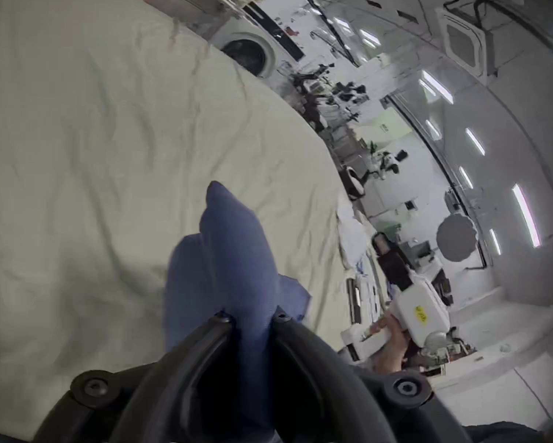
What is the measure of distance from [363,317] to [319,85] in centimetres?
726.8

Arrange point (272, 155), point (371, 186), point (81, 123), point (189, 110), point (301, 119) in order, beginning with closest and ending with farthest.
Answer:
point (81, 123)
point (189, 110)
point (272, 155)
point (301, 119)
point (371, 186)

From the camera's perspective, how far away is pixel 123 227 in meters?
0.198

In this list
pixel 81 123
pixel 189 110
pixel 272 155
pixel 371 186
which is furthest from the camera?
pixel 371 186

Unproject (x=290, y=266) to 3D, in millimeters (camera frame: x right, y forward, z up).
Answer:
(32, 455, -99)

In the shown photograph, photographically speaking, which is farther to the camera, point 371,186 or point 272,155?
point 371,186

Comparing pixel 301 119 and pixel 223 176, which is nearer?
pixel 223 176

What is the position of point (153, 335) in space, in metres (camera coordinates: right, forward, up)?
(-0.131, 0.182, -0.129)

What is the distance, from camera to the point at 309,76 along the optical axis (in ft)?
18.687

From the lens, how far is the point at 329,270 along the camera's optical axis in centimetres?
59.7

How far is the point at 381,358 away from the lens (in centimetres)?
26.9

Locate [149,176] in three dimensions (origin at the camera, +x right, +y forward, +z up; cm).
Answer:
(-17.6, 25.0, 6.2)

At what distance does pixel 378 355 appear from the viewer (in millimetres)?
275

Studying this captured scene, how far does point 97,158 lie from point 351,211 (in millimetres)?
1017

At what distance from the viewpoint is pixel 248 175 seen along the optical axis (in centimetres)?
45.1

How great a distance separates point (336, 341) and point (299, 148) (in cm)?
70.4

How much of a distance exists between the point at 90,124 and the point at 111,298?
0.229m

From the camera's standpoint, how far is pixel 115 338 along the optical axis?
14.8 centimetres

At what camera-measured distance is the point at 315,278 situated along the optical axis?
52.1cm

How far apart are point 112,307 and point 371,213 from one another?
17.387ft

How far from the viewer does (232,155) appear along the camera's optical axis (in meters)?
0.428

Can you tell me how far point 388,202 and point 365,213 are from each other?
0.649m

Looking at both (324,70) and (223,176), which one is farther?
(324,70)
